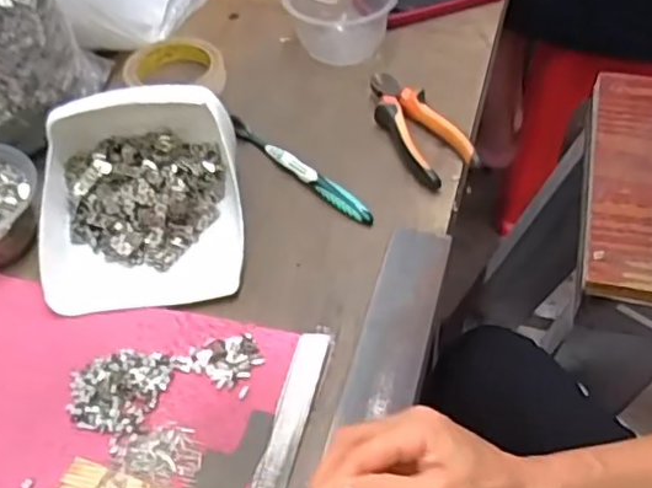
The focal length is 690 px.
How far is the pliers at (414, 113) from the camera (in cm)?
64.2
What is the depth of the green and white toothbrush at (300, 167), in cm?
61.7
